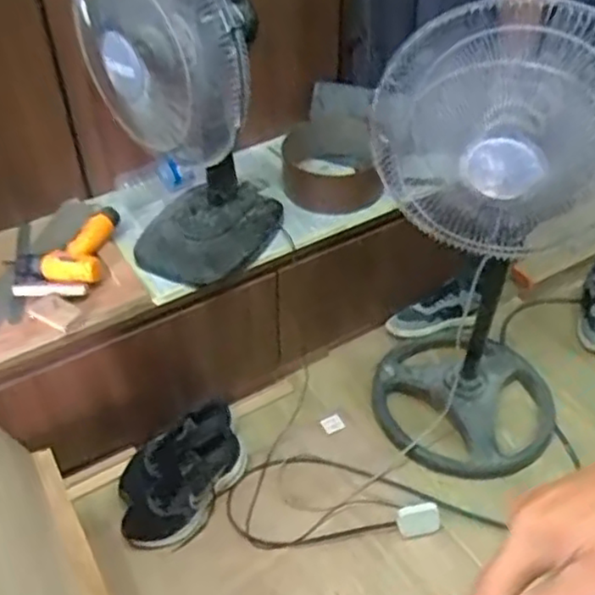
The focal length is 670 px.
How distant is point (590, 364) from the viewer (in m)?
1.797

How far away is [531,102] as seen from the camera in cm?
100.8

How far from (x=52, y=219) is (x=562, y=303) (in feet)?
4.327

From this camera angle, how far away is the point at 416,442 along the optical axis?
1505mm

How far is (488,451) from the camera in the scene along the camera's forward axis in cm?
152.1

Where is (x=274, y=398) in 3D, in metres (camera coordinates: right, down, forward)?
(-0.058, 0.249, 1.647)

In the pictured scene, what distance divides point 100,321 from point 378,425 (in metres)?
0.690

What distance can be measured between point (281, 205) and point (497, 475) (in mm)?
760

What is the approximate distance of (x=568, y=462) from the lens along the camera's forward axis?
149.8 cm

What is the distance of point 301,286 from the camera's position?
1.536 m

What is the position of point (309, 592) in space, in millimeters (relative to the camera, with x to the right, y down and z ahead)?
(23, 560, 1271)

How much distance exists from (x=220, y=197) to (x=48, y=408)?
22.67 inches

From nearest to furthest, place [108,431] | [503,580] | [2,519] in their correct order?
[503,580], [2,519], [108,431]

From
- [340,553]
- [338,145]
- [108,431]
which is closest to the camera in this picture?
[340,553]

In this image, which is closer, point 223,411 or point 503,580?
point 503,580

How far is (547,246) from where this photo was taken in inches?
81.74

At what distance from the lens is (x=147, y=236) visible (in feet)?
4.712

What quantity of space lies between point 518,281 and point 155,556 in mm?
1195

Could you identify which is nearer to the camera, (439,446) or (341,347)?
(439,446)

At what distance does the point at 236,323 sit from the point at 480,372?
22.40 inches

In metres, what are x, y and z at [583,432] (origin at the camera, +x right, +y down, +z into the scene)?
(0.762, 0.363, 1.842)

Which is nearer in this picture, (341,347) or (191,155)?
(191,155)

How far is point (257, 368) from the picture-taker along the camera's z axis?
5.333ft
